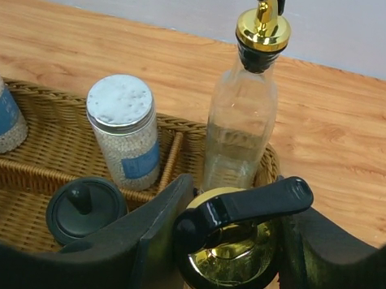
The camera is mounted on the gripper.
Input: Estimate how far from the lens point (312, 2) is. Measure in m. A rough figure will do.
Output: 0.49m
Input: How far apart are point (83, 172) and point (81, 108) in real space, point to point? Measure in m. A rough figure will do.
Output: 0.08m
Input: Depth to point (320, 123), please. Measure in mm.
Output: 519mm
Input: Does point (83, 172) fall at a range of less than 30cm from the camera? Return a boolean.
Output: false
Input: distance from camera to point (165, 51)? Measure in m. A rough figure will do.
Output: 0.57m
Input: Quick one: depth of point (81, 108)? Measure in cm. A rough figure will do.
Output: 44cm
